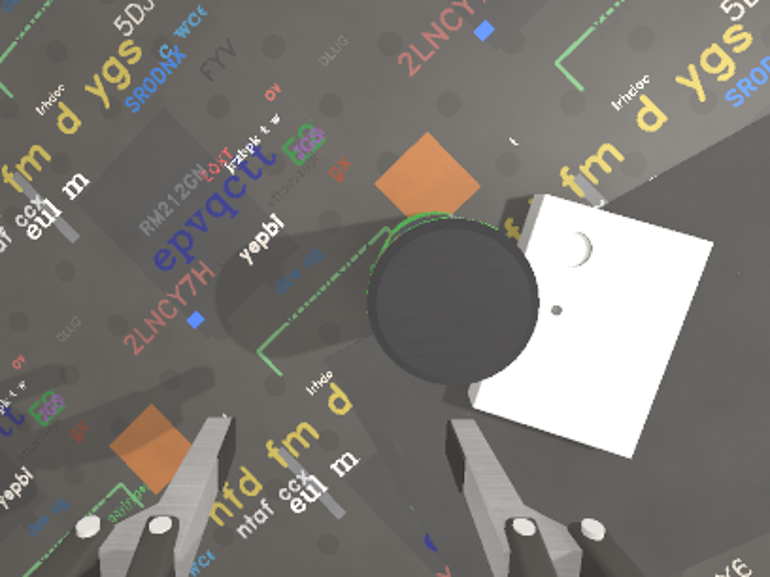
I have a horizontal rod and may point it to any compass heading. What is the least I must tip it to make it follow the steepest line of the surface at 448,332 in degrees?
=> about 0 deg
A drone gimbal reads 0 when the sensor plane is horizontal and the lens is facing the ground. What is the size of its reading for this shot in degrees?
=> about 10 deg
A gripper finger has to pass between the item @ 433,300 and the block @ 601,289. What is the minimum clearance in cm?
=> about 1.2 centimetres
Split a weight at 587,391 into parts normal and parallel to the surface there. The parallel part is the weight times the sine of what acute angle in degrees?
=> about 0 deg
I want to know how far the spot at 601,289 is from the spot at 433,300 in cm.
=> about 14.0 centimetres
